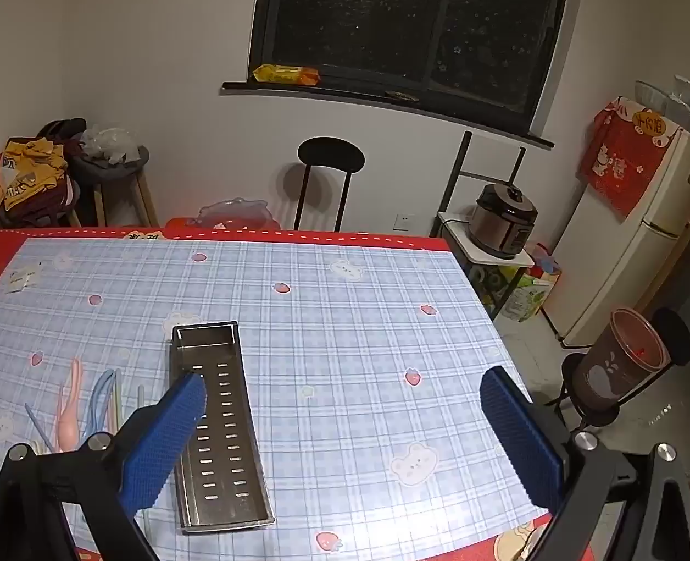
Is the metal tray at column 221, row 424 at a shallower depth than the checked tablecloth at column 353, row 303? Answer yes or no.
yes
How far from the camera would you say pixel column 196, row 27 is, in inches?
35.6 inches
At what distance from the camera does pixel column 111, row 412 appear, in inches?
14.0 inches
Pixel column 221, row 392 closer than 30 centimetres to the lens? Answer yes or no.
no
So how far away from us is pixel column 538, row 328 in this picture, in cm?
174.7 centimetres
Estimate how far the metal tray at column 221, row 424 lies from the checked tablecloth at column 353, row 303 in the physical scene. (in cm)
31.1 centimetres
